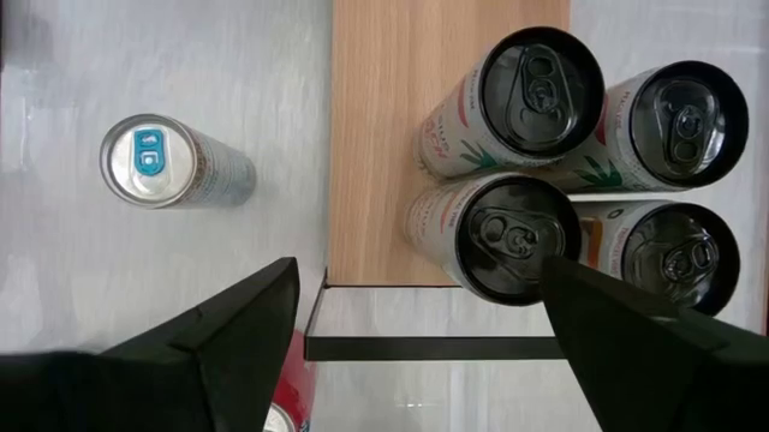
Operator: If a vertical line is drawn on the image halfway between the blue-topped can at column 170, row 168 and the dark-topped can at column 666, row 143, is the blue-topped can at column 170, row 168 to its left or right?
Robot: Left
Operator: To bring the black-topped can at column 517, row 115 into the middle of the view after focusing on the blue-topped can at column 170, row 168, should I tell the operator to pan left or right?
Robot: Right
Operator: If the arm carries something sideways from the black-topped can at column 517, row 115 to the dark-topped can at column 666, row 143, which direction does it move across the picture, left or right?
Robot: Right
